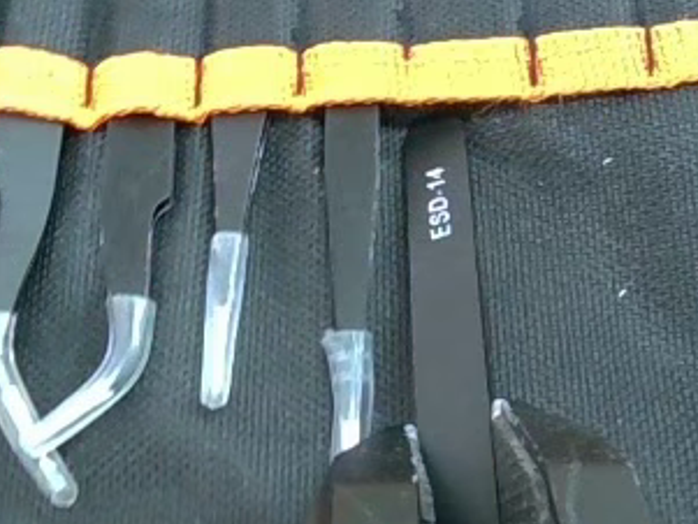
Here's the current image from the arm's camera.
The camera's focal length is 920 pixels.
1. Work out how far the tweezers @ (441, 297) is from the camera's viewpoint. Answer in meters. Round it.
0.11
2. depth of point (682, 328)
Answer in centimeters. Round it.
11
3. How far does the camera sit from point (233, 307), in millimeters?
117
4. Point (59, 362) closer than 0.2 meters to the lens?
Yes
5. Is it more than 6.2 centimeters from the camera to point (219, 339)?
Yes
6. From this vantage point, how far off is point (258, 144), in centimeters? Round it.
13
